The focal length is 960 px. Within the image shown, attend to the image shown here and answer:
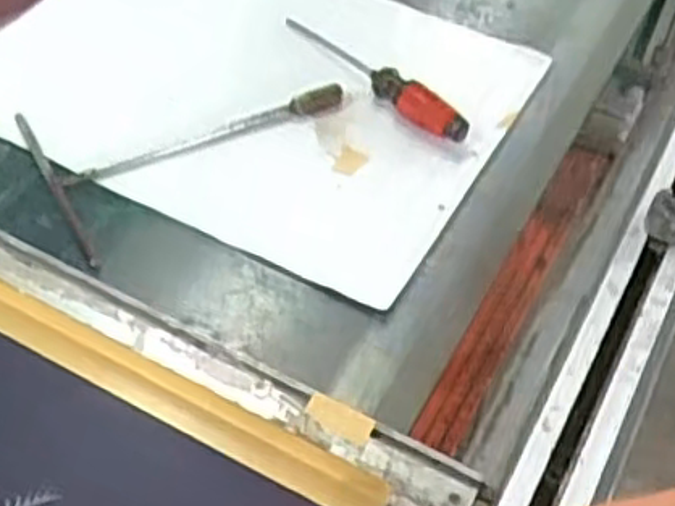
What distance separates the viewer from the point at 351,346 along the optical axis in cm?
73.5

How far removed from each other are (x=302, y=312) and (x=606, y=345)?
0.23 metres

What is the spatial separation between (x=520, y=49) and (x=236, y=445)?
0.51 metres

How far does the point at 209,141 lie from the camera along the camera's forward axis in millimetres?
844

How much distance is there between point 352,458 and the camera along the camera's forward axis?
2.099 ft

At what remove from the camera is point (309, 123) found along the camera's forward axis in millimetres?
875

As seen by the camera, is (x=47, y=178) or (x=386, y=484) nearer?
(x=386, y=484)

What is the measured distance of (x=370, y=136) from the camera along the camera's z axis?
0.87 m

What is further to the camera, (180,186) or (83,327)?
(180,186)

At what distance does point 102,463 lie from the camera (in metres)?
0.66

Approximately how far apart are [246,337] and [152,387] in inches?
3.21

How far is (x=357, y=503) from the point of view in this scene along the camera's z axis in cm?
64.4

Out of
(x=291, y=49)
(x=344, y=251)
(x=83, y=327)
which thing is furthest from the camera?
(x=291, y=49)

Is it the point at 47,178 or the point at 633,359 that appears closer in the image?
the point at 633,359

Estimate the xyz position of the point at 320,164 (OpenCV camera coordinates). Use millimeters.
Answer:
(-15, -78, 850)

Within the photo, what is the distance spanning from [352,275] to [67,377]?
0.24 meters

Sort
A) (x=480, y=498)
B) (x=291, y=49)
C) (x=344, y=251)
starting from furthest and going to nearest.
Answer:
(x=291, y=49) → (x=344, y=251) → (x=480, y=498)

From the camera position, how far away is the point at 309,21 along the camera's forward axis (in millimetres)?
967

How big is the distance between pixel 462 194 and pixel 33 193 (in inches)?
14.26

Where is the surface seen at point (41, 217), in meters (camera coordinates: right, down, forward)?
(-0.244, -0.029, 0.779)

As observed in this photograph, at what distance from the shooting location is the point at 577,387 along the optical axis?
2.260ft

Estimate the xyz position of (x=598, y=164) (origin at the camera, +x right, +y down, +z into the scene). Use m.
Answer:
(0.371, -0.126, 1.408)

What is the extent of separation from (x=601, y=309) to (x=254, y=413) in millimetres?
275
